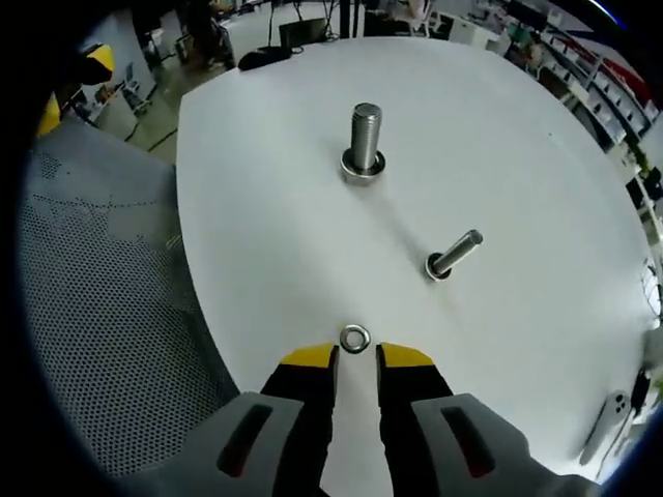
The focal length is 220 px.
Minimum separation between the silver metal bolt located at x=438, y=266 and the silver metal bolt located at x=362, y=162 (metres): 0.07 m
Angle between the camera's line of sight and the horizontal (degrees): 68 deg
